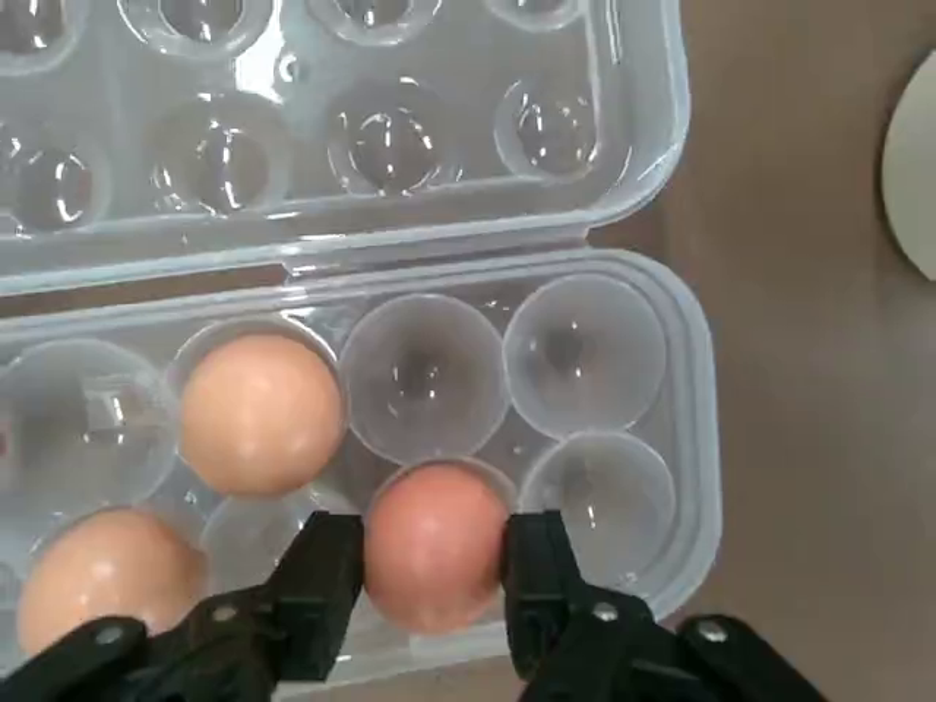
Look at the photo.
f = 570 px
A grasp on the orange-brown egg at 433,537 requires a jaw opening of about 0.031 metres.
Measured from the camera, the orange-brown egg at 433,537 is 0.125 metres away.
